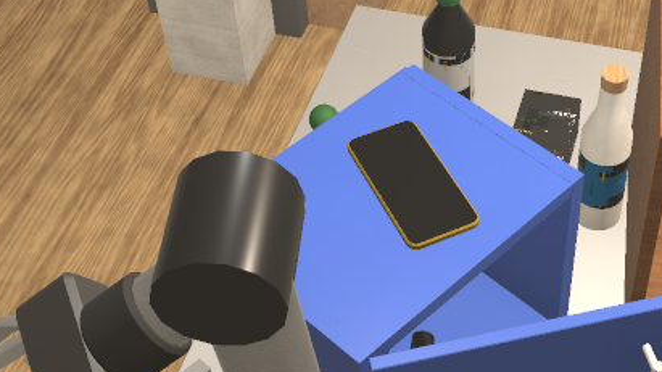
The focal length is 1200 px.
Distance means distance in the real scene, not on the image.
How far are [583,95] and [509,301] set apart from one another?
381 mm

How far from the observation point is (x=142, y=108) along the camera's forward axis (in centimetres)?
257.0

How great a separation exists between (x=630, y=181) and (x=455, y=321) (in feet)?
0.955

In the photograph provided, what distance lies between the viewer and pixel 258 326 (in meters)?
0.631

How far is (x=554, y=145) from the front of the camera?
1.458m

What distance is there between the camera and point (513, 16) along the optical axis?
8.832 feet

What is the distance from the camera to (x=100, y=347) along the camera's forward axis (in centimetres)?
78.3

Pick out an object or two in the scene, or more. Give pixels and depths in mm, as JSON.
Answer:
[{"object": "phone", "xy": [413, 184], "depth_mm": 1163}, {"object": "bottle", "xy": [450, 42], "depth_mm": 1489}]

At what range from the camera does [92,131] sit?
253.4 centimetres

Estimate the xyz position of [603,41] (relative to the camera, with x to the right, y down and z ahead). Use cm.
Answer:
(60.0, -32.2, 261.6)

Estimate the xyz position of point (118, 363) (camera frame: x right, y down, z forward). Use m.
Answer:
(-0.135, 0.113, 0.784)

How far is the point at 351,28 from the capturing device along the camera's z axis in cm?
173.4

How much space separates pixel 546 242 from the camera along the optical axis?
1252mm
